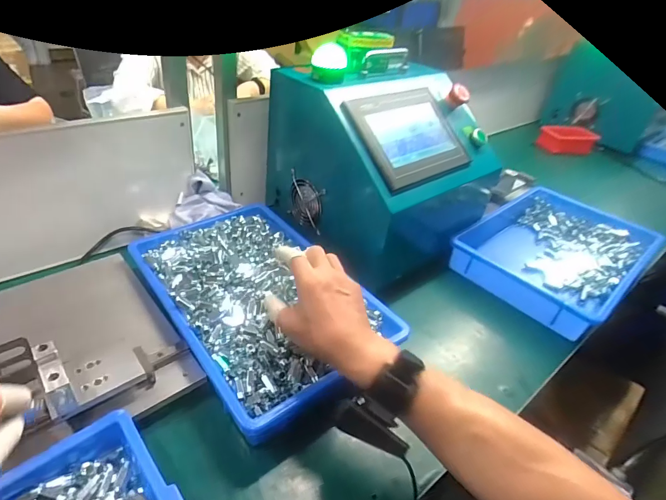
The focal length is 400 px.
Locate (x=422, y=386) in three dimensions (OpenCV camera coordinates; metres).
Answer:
(0.078, 0.122, 0.367)

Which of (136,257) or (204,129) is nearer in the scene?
(136,257)

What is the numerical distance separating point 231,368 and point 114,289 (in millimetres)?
235

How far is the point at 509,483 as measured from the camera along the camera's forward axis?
33.1 centimetres

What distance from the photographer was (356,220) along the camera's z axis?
64.7 centimetres

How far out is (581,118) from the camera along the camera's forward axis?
133.8cm

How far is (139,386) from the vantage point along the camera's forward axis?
17.08 inches

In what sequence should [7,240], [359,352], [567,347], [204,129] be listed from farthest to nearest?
1. [204,129]
2. [567,347]
3. [7,240]
4. [359,352]

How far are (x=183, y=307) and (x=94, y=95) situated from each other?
0.670m

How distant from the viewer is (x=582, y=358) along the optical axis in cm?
94.7

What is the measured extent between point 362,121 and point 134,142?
34.7 cm

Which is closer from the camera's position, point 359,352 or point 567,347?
point 359,352

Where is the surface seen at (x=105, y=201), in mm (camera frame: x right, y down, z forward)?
(-361, -77, 595)

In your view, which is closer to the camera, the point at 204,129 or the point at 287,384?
the point at 287,384

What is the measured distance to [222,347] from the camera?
0.459 metres

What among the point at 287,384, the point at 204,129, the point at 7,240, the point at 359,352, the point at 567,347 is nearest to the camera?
the point at 359,352

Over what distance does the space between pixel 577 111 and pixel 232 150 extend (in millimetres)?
1170

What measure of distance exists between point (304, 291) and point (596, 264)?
0.616 meters

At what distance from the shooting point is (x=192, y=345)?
45.5cm

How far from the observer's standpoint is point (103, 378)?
0.399m

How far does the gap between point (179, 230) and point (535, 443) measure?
0.530 m

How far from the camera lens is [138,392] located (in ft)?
1.411

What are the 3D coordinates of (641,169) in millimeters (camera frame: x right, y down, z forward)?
(868, -228, 1219)
